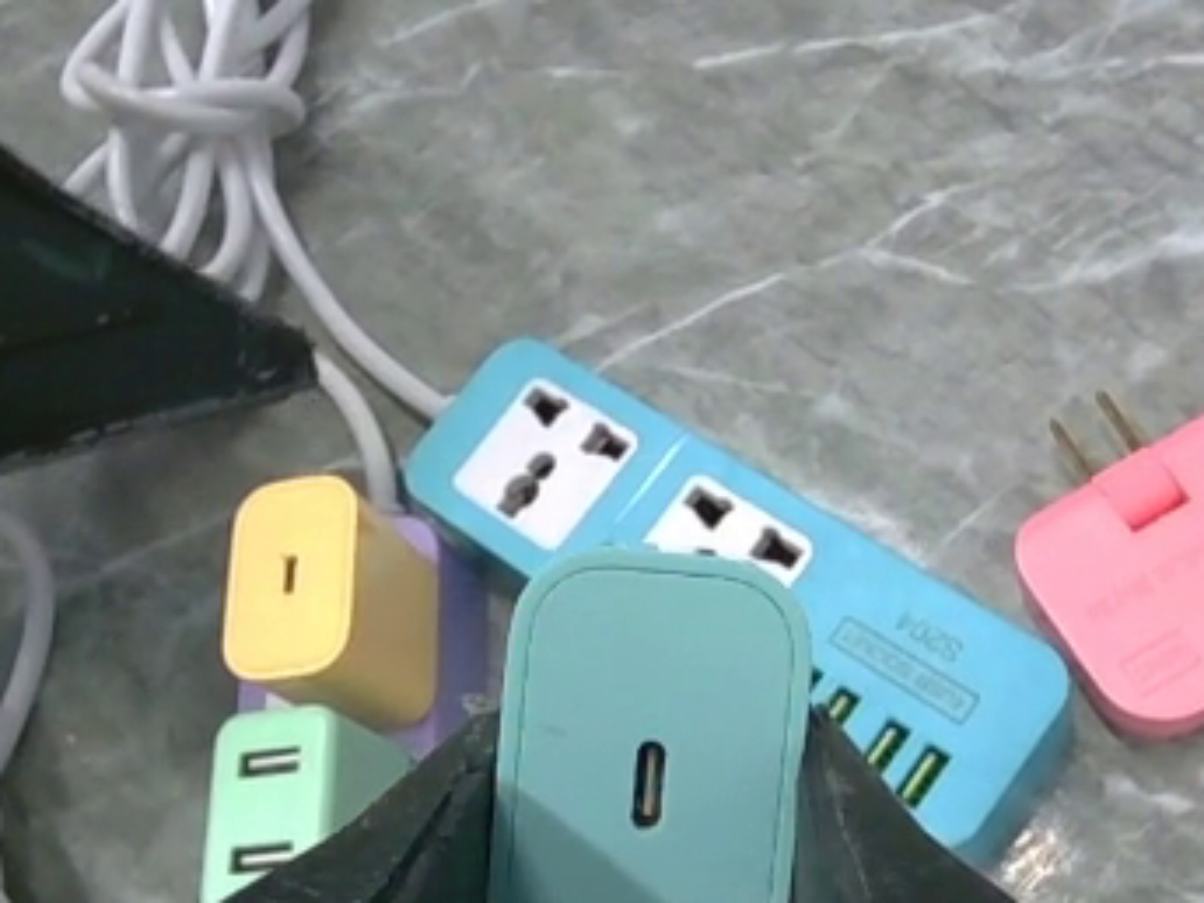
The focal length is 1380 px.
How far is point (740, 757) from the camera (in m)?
0.12
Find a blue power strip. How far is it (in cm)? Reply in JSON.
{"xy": [547, 460], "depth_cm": 32.1}
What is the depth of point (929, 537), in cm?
32.2
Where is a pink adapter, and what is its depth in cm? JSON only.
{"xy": [1202, 565], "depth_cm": 28.8}
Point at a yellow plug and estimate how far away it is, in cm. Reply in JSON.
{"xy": [330, 596], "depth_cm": 26.9}
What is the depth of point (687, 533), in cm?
30.3
